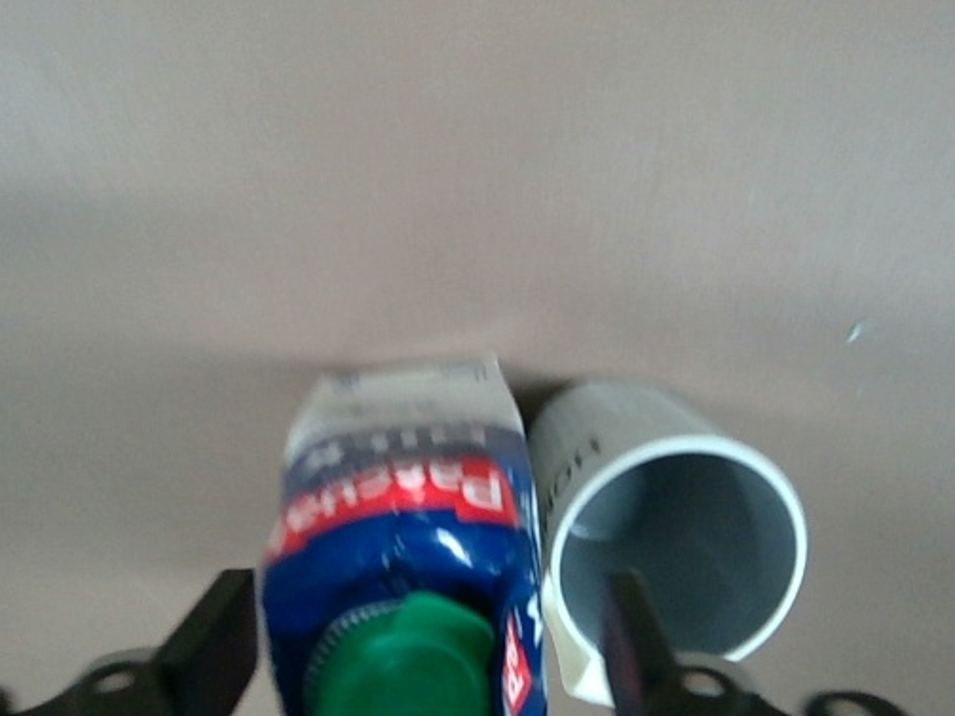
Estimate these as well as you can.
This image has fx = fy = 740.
Q1. To get the tool pointing straight at the milk near (405, 553), which way do I go and by how much, in m? No need to be exact.
A1. Left by 0.00 m, then up by 0.02 m.

